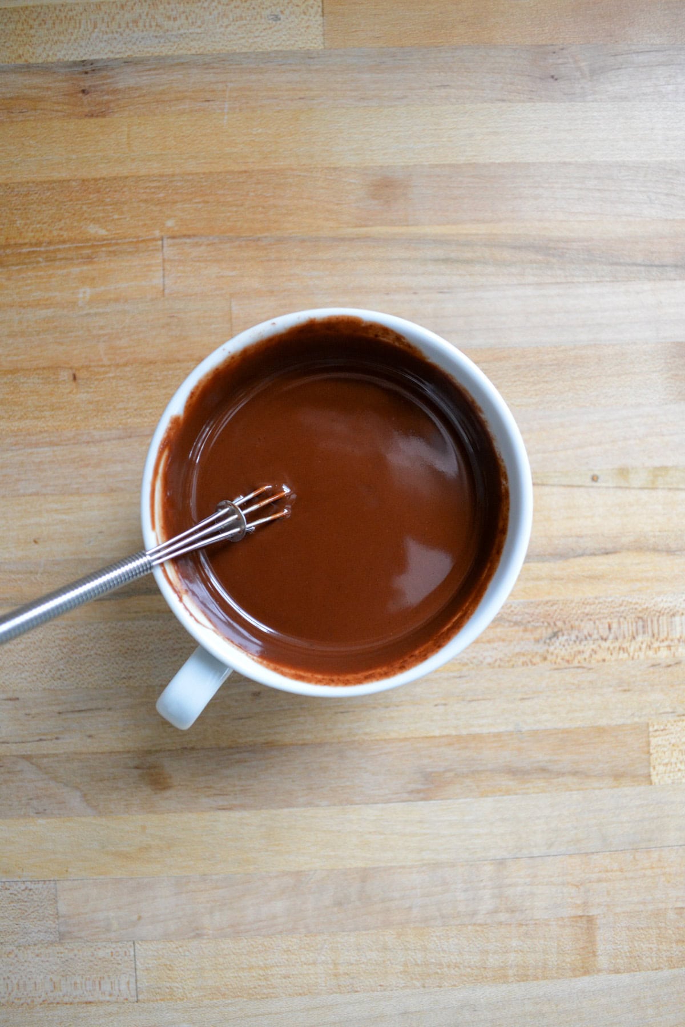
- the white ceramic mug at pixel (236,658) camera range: 11.7in
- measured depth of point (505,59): 13.8in
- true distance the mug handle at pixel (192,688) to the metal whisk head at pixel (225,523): 1.8in
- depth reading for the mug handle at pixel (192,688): 11.4in
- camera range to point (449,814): 13.6in
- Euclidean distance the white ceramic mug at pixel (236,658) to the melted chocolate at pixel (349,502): 2.1in
